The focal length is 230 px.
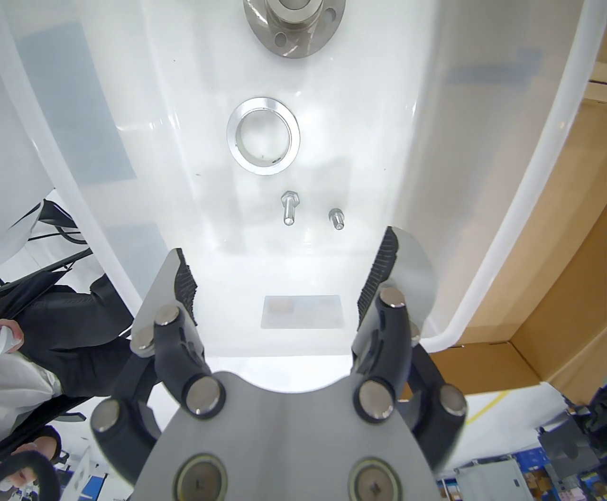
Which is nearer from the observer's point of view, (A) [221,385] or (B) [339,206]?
(A) [221,385]

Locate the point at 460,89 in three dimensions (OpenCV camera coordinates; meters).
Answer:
(0.093, -0.083, 0.116)

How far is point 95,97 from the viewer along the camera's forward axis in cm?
14.9

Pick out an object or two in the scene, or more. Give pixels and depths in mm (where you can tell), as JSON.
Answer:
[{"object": "hub", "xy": [293, 23], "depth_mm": 112}, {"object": "metal ring", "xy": [262, 136]}]

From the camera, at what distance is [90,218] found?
0.319 ft

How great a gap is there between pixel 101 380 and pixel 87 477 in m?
5.816

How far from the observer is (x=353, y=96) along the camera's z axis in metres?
0.147

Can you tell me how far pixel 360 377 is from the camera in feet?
0.203

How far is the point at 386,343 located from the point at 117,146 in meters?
0.212

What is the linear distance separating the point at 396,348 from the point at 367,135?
0.472 feet

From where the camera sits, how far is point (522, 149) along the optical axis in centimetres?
8.1

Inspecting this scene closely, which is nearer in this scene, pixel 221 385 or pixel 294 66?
pixel 221 385

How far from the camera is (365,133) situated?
16.0 cm

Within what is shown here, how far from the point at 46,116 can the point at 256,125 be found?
0.112 metres

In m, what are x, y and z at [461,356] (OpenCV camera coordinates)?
(0.234, 0.157, 0.293)

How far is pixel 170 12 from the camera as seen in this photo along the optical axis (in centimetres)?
12.5

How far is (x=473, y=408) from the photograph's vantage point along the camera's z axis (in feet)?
7.172

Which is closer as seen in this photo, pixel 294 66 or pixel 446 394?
pixel 446 394
